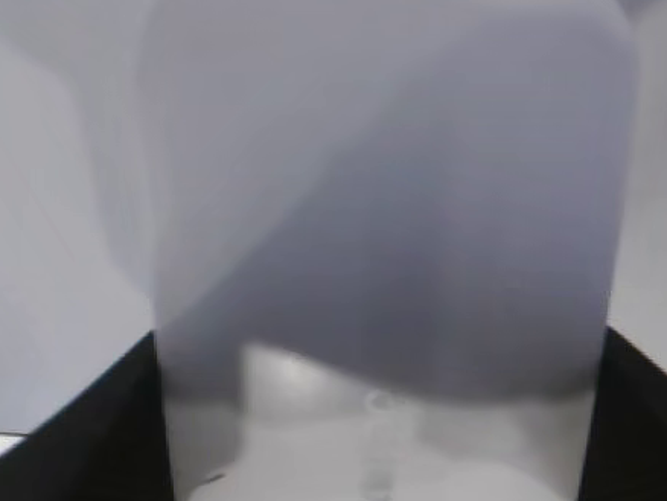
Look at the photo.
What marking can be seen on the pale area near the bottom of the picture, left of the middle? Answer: There is a short, dark, slanted mark on it.
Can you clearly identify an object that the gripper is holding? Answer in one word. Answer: No
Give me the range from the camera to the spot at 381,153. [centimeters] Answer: 9.2 cm
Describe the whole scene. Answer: The view is very blurry and mostly filled by a grey, rounded shape close to the camera. Darker bluish-grey shading crosses its middle, and a paler area lies below. Black areas show at the lower left and lower right, with pale grey surroundings above them.
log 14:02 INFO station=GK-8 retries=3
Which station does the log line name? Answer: Station GK-8
